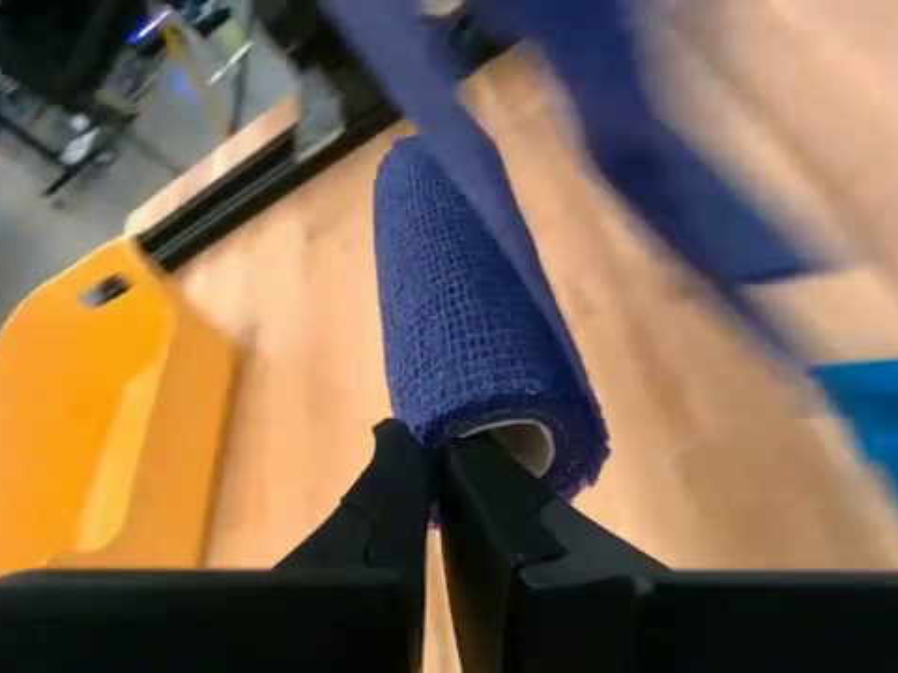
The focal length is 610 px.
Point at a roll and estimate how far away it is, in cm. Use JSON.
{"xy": [474, 318], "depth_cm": 10.5}
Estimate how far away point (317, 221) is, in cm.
53.6
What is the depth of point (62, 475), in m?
0.503
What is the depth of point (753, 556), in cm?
23.2
